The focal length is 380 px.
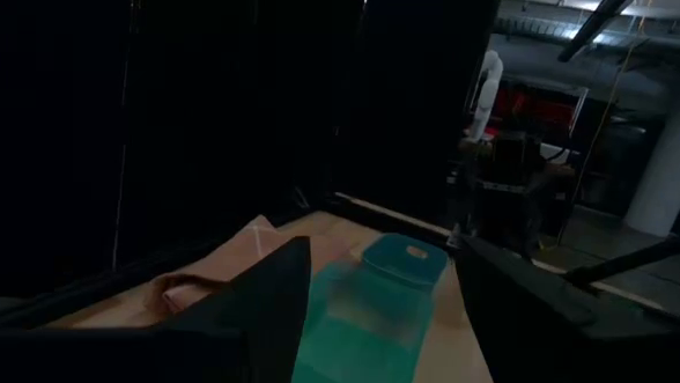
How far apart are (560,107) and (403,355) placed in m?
4.37

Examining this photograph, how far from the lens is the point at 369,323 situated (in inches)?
17.61

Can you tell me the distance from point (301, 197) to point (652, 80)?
5.72 meters

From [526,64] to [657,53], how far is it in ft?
4.94

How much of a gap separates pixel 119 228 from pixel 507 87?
403.5cm

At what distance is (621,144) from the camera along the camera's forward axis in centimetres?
479.3

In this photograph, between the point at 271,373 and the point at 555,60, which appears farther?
the point at 555,60

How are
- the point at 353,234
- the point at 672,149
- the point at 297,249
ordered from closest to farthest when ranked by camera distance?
the point at 297,249 → the point at 353,234 → the point at 672,149

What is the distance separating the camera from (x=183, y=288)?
393 millimetres

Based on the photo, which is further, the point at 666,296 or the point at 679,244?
the point at 666,296

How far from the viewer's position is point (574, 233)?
4538mm

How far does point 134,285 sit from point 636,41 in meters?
6.11

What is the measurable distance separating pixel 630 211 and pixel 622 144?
0.90m

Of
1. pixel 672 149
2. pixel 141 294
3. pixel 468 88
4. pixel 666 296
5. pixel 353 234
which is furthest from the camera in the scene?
pixel 672 149

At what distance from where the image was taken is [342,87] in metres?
1.71

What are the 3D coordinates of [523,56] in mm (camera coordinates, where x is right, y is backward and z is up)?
(2583, -5146, 1906)

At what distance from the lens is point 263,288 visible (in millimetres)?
72

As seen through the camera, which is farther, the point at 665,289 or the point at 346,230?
the point at 665,289

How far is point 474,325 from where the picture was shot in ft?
0.31

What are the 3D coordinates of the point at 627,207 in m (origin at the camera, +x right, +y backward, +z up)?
(3.838, -4.819, -0.218)

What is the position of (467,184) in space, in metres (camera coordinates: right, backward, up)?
(0.199, -0.577, 0.011)

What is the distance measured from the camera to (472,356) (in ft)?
1.43

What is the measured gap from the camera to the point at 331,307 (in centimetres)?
45.0
